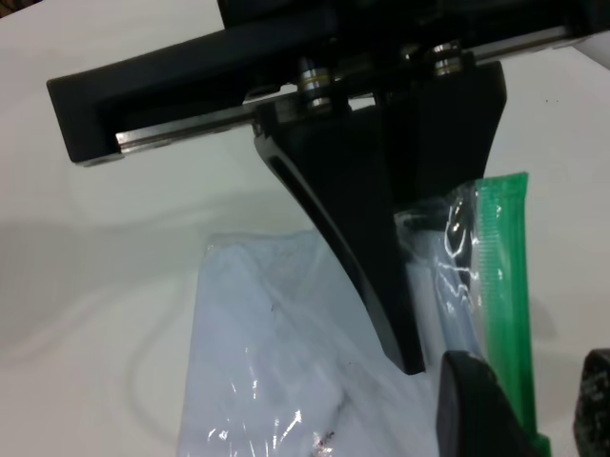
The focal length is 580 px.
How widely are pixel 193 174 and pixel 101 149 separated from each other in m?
0.303

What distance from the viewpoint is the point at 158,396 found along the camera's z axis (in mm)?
333

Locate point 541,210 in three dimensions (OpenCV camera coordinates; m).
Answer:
(0.150, -0.014, 0.361)

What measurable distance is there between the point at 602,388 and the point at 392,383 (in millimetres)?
193

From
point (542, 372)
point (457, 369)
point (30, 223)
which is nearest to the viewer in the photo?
point (457, 369)

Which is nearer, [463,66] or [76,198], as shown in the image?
[463,66]

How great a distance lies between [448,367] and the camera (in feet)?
0.381

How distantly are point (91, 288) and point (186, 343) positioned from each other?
0.283 feet

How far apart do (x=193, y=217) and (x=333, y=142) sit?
11.22 inches

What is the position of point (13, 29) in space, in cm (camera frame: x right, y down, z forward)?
(-30.1, -21.6, 61.5)

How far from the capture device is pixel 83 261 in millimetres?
405

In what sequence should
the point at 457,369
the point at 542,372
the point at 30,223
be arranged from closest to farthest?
the point at 457,369
the point at 542,372
the point at 30,223

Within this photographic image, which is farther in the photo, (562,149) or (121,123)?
(562,149)

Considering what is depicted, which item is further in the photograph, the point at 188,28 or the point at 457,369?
the point at 188,28

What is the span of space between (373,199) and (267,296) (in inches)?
8.52

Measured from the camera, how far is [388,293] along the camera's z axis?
0.153m

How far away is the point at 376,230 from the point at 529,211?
0.249 m

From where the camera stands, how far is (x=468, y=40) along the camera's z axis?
5.85 inches

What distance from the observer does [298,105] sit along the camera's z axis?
13.7cm

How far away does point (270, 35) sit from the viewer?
123 millimetres

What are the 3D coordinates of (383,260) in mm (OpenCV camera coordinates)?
(22, 7, 150)

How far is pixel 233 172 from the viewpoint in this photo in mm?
430

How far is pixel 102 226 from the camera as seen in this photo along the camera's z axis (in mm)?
422
